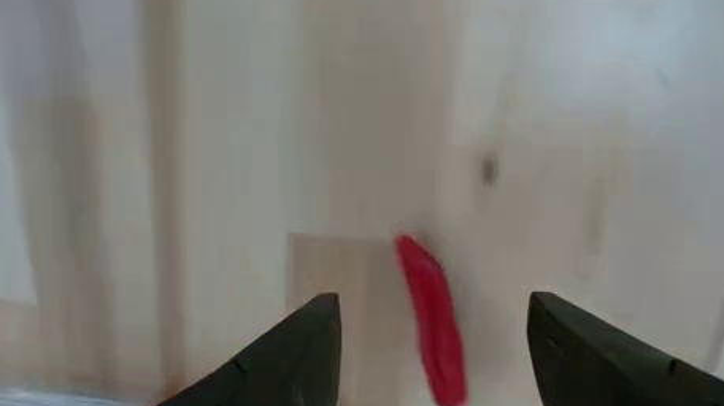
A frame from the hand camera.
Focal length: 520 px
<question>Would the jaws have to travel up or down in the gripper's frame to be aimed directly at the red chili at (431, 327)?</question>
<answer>down</answer>
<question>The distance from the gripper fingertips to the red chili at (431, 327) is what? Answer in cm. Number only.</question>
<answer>4.3</answer>
